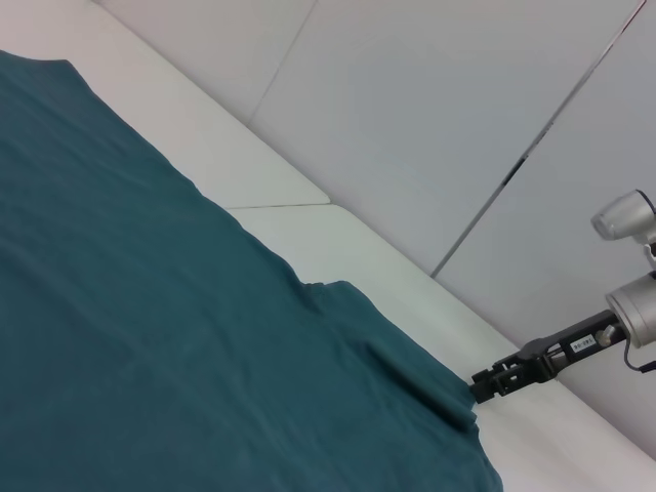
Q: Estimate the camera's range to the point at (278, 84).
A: ~96.1cm
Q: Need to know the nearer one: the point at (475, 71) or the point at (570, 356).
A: the point at (570, 356)
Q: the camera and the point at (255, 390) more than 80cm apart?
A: no
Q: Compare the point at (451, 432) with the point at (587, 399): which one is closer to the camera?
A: the point at (451, 432)
